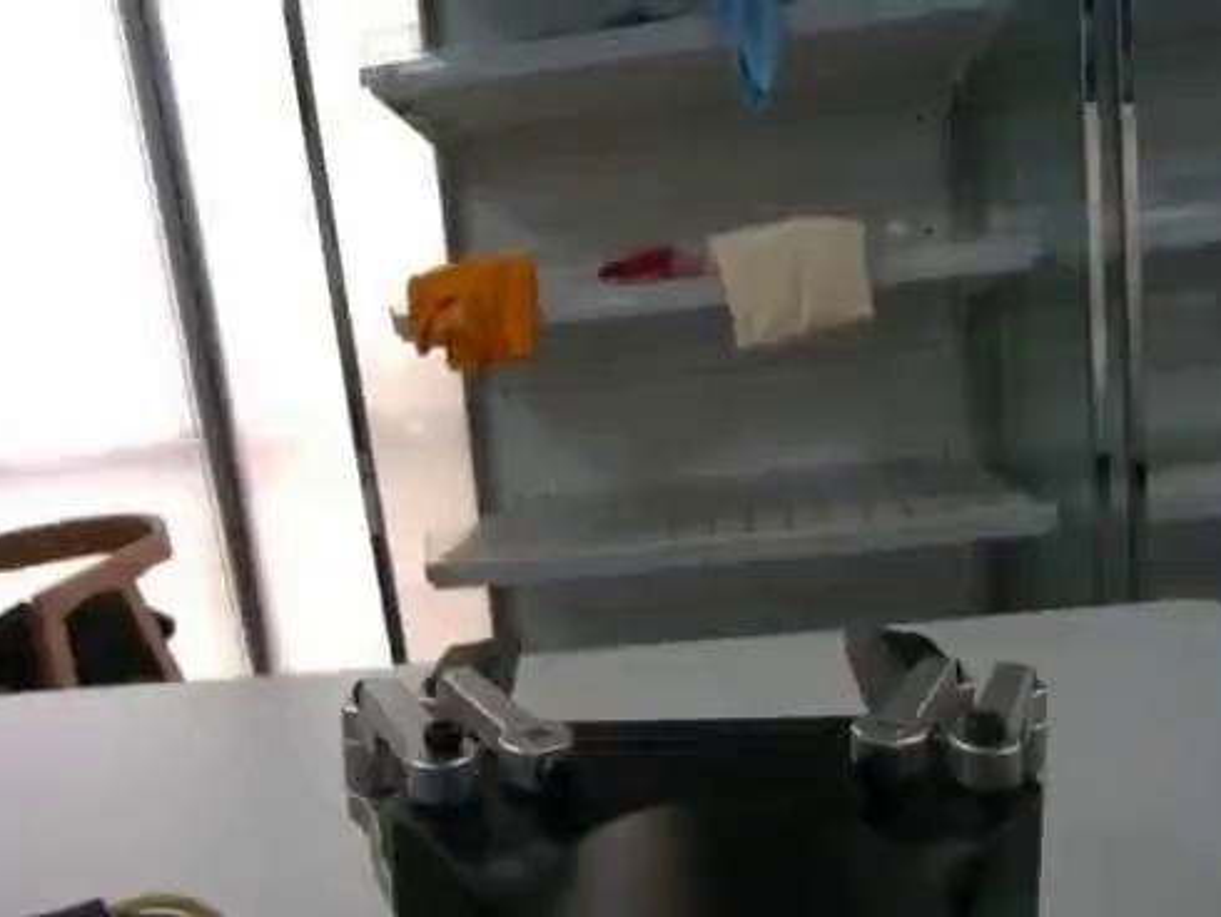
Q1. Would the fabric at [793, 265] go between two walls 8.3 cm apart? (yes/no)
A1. no

